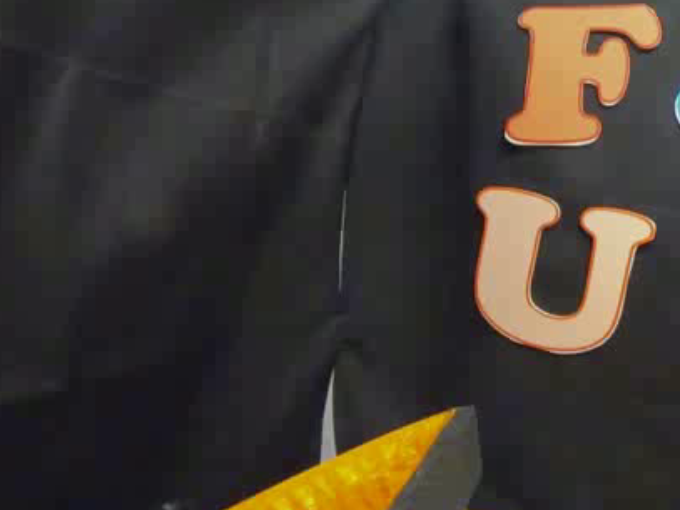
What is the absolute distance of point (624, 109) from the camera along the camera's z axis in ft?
2.624

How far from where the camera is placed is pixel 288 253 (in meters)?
0.995

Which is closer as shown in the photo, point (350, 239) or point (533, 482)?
point (533, 482)

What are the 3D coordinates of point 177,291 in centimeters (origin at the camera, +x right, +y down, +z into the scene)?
(-25.1, 6.4, 78.3)

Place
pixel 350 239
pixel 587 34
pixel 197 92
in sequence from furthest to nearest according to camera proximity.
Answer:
pixel 350 239, pixel 587 34, pixel 197 92

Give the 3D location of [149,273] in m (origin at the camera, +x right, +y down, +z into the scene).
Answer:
(-0.278, 0.035, 0.729)

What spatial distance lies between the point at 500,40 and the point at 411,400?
843mm

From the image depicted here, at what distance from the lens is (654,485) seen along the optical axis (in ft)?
2.546

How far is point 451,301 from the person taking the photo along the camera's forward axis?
1.023 meters

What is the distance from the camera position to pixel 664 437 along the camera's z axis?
0.765 meters

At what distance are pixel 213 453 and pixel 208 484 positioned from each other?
0.068m

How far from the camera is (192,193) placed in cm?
77.5

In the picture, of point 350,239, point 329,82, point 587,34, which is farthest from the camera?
point 350,239

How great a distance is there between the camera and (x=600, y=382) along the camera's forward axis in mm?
831

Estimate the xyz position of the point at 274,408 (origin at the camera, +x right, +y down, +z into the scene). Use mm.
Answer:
(-151, 328, 1012)

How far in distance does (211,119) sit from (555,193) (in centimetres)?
59.8

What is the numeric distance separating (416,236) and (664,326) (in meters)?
0.509

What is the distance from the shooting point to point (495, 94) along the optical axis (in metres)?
0.945

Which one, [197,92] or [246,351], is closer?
[197,92]

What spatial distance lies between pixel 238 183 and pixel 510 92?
21.01 inches

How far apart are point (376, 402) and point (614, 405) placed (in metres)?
0.499

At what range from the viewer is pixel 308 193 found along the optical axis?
1.013 metres
